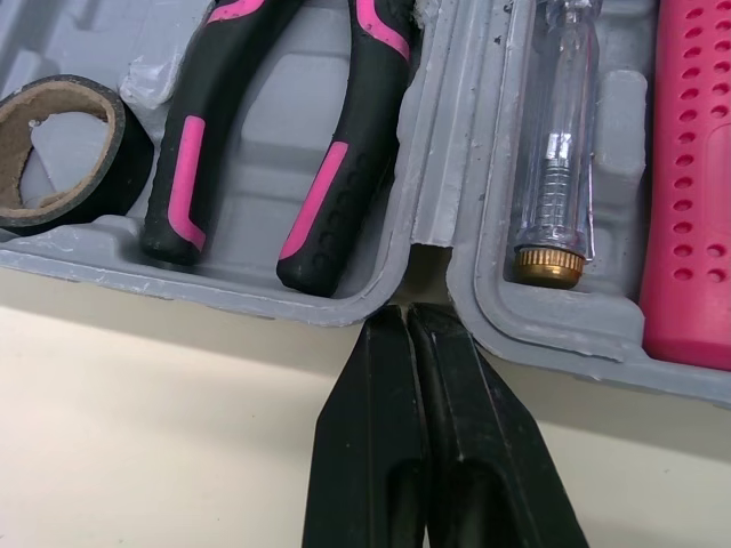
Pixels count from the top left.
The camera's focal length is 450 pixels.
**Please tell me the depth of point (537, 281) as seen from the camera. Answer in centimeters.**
8.6

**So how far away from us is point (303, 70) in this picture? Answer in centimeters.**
10.7

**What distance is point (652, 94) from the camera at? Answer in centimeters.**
10.0

